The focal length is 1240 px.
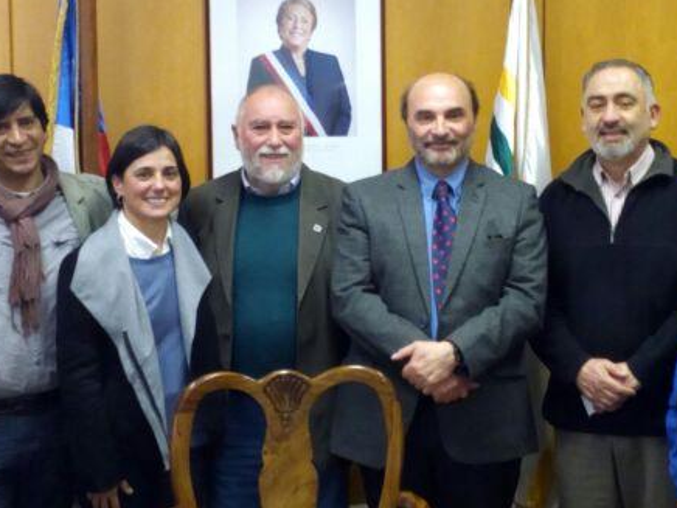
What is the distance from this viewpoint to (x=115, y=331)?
2763mm

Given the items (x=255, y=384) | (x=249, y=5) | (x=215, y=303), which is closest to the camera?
(x=255, y=384)

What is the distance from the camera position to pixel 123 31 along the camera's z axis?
3640 millimetres

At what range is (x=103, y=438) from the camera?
2.80 m

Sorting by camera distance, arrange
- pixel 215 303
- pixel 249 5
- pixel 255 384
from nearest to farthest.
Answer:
pixel 255 384 < pixel 215 303 < pixel 249 5

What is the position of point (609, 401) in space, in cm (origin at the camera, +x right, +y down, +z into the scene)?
(62, 34, 281)

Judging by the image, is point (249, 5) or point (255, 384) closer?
point (255, 384)

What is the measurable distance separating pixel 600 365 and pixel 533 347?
19cm

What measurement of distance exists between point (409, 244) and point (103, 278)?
2.29ft

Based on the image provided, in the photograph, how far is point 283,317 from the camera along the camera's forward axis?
2952mm

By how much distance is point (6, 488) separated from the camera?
116 inches

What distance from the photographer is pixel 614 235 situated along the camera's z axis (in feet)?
9.46

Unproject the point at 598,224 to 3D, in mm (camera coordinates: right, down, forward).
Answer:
(619, -70, 2902)

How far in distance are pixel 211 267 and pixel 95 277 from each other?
0.31 metres

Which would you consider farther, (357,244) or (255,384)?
(357,244)

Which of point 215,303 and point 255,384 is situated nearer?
point 255,384

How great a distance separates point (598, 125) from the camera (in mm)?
2879

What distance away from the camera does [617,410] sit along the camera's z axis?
288 centimetres

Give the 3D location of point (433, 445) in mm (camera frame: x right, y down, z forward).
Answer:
(228, 448, 2938)

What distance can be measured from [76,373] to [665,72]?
2.10 metres

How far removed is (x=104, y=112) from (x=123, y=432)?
1199 millimetres

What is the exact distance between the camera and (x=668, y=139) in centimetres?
387

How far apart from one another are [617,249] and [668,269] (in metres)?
0.13
